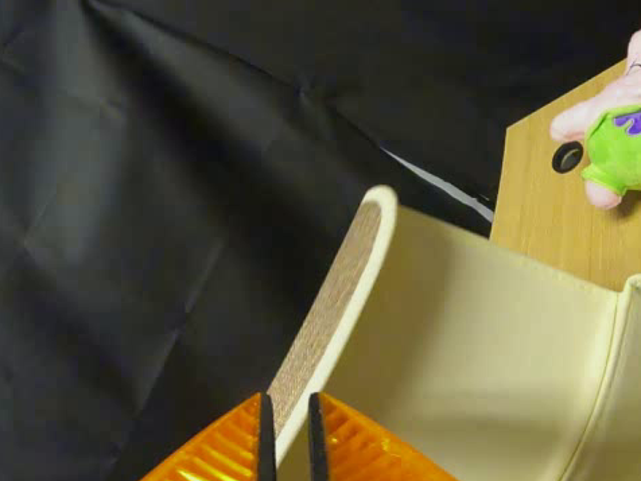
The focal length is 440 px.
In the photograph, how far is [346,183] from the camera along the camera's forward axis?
900mm

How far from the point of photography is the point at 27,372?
0.620 meters

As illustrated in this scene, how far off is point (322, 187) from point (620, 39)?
656 mm

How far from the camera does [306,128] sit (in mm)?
885

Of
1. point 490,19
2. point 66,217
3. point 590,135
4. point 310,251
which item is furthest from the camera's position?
point 310,251

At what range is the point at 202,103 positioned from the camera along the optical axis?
2.798ft

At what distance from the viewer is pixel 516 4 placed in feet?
1.808

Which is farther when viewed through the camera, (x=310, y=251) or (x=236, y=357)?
(x=310, y=251)

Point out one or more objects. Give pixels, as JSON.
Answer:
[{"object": "storage box lid", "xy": [340, 302]}]

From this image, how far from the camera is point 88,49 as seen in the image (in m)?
0.798

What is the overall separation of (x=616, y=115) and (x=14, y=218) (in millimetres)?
918

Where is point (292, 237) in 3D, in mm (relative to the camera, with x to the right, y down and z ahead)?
(-54, -6, 869)

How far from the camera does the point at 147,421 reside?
67.5 cm

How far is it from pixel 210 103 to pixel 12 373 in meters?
0.724

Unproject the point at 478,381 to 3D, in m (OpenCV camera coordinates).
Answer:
(0.070, 0.071, 0.177)

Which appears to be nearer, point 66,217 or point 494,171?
point 66,217

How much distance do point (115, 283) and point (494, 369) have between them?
0.693 metres

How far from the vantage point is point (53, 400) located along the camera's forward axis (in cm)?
62.4
